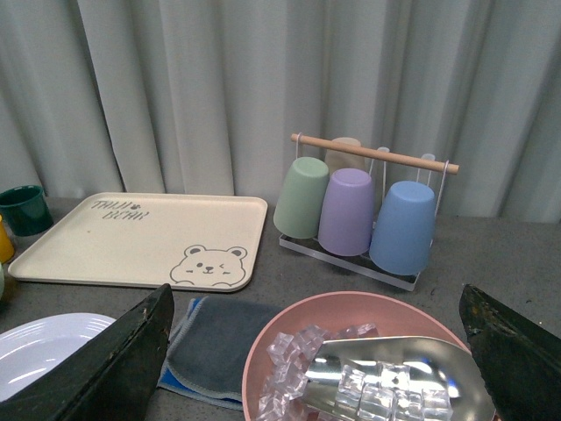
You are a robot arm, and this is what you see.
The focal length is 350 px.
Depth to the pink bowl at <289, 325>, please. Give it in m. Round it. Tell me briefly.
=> Approximately 0.34 m.
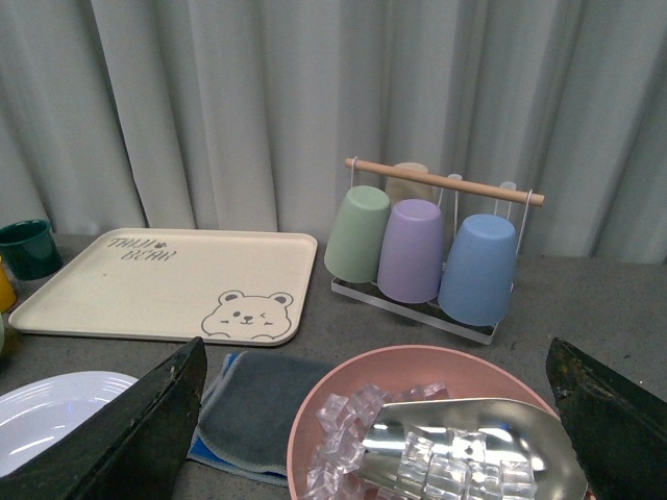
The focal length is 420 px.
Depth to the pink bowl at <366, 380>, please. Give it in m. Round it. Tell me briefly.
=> Approximately 0.36 m.
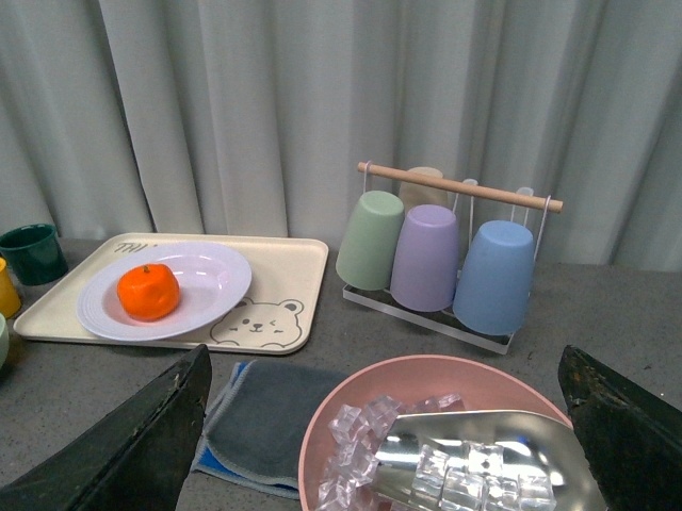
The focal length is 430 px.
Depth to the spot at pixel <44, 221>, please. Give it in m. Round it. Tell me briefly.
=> Approximately 0.75 m.
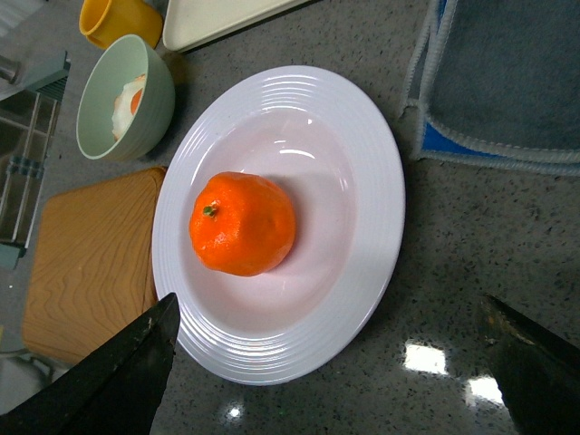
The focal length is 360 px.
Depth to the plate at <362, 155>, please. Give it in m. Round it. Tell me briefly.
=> Approximately 0.21 m.
